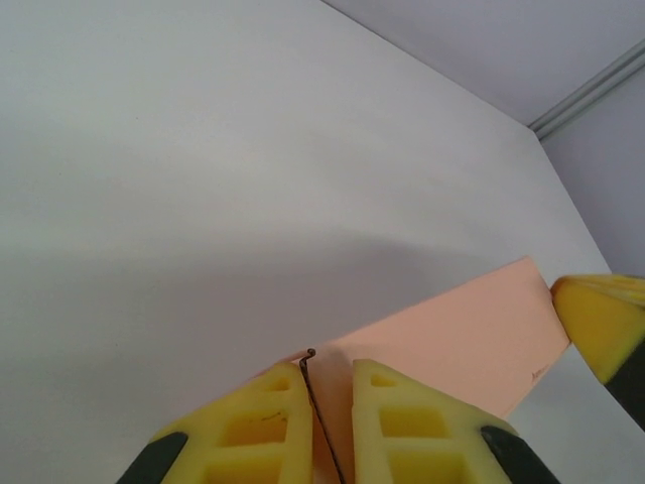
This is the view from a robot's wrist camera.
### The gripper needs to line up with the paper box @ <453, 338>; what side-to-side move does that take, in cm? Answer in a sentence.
The left-right offset of the paper box @ <453, 338> with respect to the end effector is 3.7 centimetres to the right.

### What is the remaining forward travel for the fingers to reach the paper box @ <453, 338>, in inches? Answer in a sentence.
To be level with the paper box @ <453, 338>, the gripper must still advance 1.0 inches.

